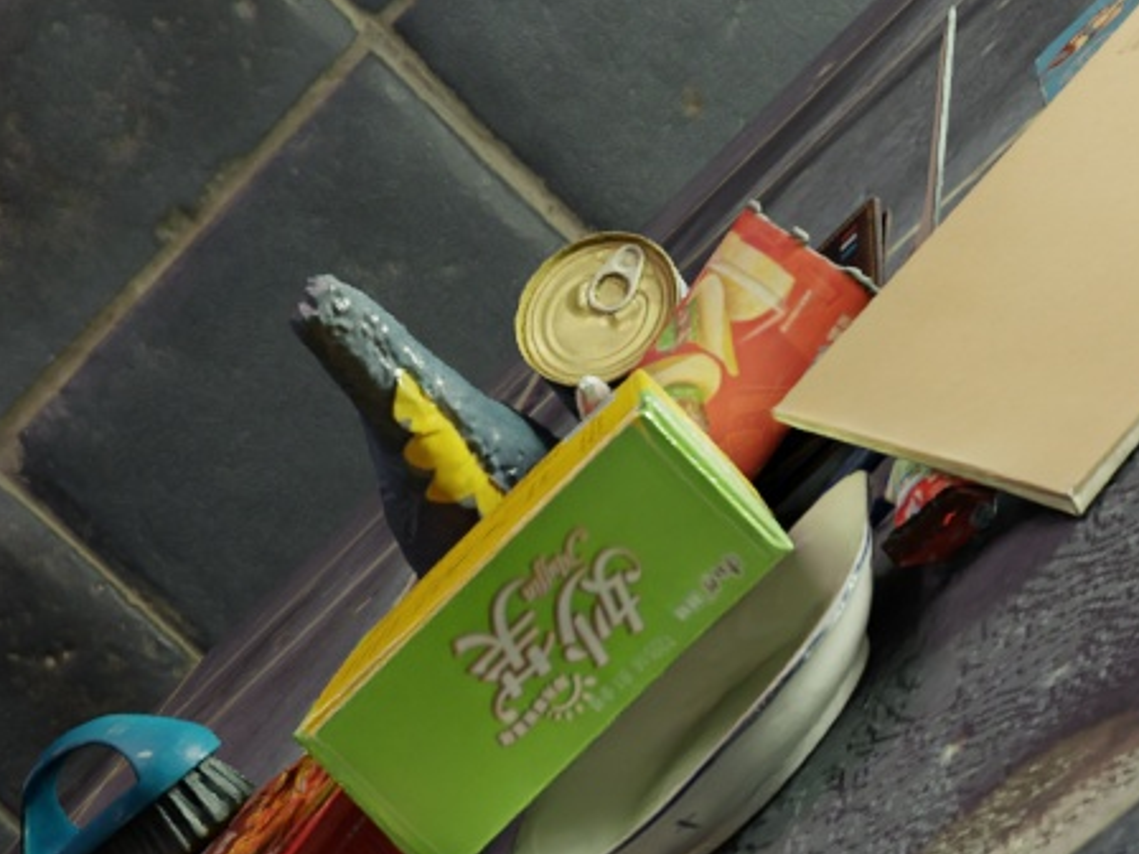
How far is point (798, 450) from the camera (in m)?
1.00
